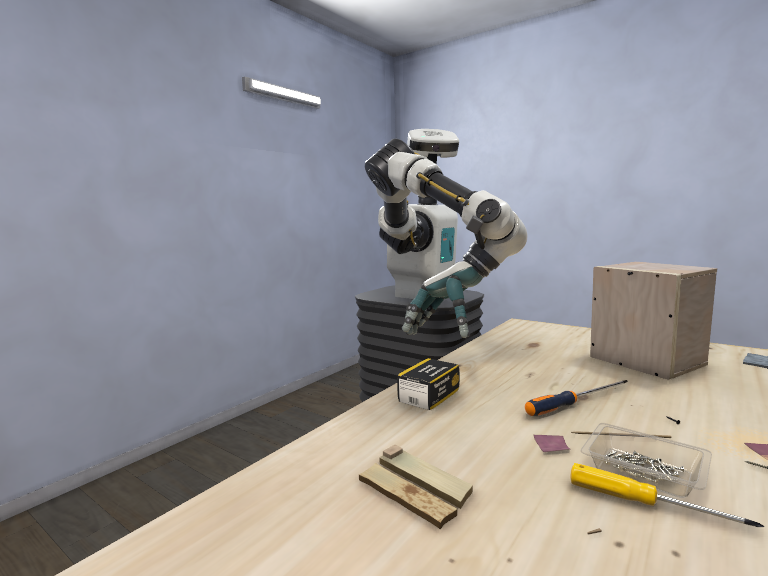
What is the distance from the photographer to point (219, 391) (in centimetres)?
271.6

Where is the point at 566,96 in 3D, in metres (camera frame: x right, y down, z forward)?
(1.281, -1.344, 3.098)

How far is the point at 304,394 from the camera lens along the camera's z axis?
3.138 m

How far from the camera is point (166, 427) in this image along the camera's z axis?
96.86 inches

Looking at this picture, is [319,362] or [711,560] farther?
[319,362]

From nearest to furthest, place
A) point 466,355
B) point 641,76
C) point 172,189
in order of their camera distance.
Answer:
1. point 466,355
2. point 172,189
3. point 641,76

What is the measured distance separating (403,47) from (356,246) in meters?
1.688

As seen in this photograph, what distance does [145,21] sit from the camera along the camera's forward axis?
220.7 centimetres

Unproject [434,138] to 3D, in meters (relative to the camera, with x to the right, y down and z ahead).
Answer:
(0.150, -0.443, 1.308)

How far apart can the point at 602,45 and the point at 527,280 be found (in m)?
1.669

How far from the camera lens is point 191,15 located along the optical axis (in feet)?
7.848

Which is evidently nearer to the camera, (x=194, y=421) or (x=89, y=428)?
(x=89, y=428)

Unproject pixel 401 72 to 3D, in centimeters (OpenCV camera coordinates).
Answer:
(15.2, -187.6, 384.2)

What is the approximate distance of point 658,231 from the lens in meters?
2.894

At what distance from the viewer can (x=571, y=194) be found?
3175 millimetres

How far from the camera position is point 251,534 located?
1.561 feet

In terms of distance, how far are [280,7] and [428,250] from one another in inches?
94.81

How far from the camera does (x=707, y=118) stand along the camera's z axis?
2659 mm

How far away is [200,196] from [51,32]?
3.047 ft

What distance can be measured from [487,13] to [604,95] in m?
0.981

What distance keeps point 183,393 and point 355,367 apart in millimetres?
1456

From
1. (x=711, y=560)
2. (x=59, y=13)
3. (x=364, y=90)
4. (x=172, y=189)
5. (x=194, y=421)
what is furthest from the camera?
(x=364, y=90)

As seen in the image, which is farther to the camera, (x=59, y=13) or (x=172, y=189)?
(x=172, y=189)
